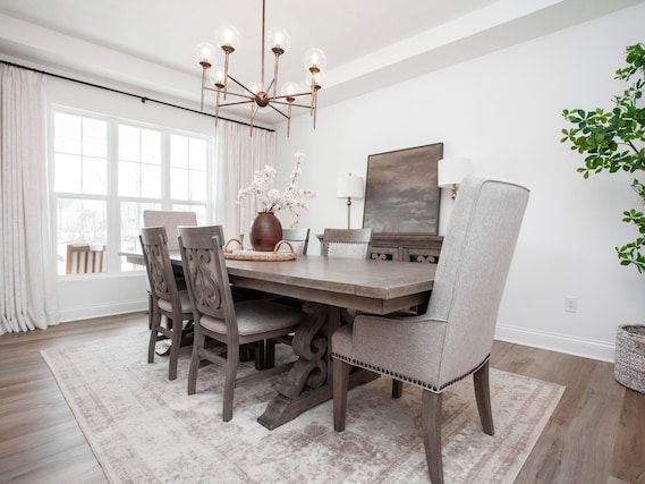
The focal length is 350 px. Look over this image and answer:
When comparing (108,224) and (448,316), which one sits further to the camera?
(108,224)

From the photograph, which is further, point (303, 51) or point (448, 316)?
point (303, 51)

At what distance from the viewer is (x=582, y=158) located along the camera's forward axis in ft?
8.79

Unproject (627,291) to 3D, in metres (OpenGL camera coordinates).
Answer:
(2.19, -0.36, -2.49)

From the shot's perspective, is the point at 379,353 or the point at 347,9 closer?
the point at 379,353

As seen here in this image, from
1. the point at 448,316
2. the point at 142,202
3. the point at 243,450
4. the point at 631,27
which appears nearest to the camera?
the point at 448,316

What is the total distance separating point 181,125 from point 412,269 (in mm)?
3842

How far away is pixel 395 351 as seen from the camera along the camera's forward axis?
1.35 metres

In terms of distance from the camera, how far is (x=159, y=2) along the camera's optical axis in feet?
9.21

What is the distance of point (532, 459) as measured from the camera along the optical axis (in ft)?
4.68

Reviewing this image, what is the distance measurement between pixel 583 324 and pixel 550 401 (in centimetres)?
108

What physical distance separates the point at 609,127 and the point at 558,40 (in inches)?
46.0

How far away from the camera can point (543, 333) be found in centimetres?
287

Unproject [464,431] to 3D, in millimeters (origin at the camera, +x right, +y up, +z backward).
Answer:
(664, -884, -1634)

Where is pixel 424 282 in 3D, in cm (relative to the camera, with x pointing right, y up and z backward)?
(37, -15, -126)

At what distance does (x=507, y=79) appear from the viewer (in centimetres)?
306

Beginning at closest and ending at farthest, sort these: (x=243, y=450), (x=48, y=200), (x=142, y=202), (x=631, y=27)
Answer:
(x=243, y=450)
(x=631, y=27)
(x=48, y=200)
(x=142, y=202)

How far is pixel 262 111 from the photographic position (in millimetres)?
4951

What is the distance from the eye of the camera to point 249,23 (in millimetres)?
3073

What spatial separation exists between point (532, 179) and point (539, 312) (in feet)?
3.64

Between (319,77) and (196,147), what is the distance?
2941 millimetres

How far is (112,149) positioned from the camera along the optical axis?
399cm

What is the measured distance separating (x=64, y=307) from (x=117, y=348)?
137 centimetres
